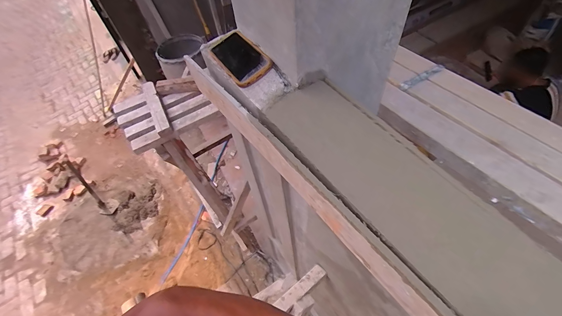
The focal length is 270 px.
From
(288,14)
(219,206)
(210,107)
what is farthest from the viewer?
(219,206)

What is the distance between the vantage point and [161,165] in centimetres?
252.8

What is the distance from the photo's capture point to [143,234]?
2170 millimetres

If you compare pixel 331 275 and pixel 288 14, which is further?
pixel 331 275

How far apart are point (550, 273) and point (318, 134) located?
317 millimetres

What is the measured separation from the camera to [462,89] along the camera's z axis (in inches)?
35.62

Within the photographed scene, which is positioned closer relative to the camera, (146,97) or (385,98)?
(385,98)

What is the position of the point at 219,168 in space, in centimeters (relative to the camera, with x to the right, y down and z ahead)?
(-55.3, 9.2, 238.6)

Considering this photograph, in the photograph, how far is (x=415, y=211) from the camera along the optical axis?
0.347 m

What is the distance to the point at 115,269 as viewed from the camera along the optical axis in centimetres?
207.6

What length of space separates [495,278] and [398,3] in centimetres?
44.2

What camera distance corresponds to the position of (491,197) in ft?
2.439

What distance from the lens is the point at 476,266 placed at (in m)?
0.304

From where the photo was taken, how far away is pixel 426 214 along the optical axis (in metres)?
0.342

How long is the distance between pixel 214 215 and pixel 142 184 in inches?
46.70

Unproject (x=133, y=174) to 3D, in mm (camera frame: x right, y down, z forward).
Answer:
(-1392, 160, 2521)

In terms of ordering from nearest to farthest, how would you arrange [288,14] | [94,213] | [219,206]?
1. [288,14]
2. [219,206]
3. [94,213]

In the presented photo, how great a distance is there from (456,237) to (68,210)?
282.5cm

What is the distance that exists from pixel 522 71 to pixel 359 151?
7.958 ft

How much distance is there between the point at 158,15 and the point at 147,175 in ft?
4.706

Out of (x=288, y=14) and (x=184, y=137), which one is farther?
(x=184, y=137)

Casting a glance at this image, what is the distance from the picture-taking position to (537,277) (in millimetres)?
289

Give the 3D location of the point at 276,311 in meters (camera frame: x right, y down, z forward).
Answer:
(-0.005, 0.181, 0.314)
